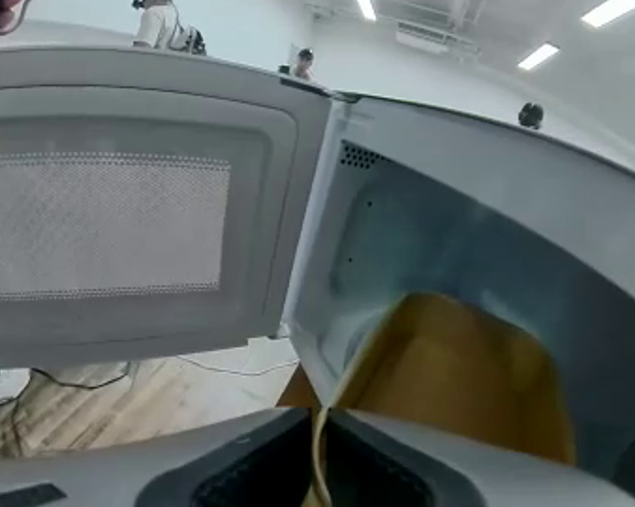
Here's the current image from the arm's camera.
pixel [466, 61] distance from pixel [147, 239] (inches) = 236
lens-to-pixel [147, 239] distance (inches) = 8
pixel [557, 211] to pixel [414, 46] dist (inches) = 238
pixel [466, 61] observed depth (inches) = 166
